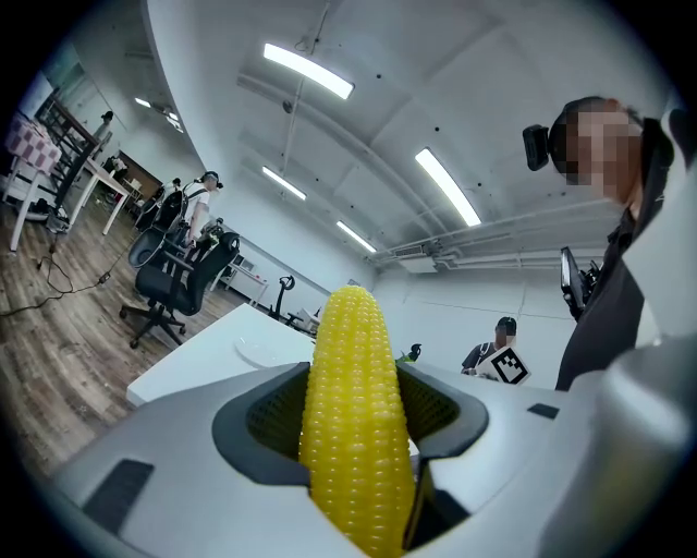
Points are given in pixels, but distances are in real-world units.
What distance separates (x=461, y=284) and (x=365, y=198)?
2.761 meters

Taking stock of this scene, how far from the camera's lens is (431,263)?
3301mm

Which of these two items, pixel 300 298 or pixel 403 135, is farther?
pixel 300 298

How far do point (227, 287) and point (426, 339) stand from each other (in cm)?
482.6

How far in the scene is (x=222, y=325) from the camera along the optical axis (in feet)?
1.532

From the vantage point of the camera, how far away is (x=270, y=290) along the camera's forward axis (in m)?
4.483

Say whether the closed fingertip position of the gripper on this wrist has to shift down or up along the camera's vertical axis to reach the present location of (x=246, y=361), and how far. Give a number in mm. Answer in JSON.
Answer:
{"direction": "down", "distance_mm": 157}

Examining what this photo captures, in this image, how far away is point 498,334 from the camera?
41.11 inches

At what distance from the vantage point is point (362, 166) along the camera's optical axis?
2512 mm

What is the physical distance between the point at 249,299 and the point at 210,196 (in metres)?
3.264

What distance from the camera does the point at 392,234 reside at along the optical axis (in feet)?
13.606

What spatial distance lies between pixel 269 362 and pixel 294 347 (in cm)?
29.4

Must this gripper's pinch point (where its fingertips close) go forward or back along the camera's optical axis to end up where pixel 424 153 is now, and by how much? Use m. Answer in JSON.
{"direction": "forward", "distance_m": 1.312}

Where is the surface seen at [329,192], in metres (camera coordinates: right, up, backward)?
(-0.541, 2.191, -3.771)

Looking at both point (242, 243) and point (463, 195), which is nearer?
point (463, 195)

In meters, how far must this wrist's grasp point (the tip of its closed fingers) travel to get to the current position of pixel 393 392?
0.046

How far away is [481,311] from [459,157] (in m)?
2.464

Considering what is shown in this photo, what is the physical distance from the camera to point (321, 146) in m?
2.686

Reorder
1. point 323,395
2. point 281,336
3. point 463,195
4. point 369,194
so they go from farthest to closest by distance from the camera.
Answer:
point 369,194 → point 463,195 → point 281,336 → point 323,395

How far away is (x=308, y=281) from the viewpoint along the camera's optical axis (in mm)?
4916

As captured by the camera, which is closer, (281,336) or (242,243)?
(281,336)

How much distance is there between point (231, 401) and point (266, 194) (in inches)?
219.39

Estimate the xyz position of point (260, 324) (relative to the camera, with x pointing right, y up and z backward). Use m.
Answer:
(-0.442, -0.213, -0.733)

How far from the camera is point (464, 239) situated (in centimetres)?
284.0

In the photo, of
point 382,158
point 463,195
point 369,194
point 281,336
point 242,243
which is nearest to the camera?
point 281,336

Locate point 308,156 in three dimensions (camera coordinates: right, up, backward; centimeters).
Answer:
(-92.3, 270.4, -302.0)

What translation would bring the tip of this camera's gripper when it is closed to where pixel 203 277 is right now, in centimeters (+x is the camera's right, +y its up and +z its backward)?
(-132.2, 8.4, -106.2)
